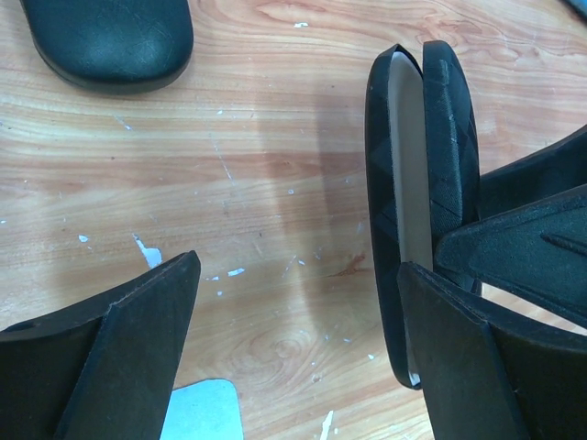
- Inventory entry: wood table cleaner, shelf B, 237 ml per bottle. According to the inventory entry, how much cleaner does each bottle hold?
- Each bottle holds 237 ml of cleaner.
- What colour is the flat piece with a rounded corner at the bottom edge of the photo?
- It is a pale blue.
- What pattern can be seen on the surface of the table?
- The table has a wood grain pattern of wavy lines.
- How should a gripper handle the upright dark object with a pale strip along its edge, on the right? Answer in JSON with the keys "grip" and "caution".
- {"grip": "hold it across its thin sides with light, even pressure", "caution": "keep it upright and avoid squeezing hard, since it might bend or slip"}
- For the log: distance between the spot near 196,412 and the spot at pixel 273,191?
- Approx. 11.6 cm
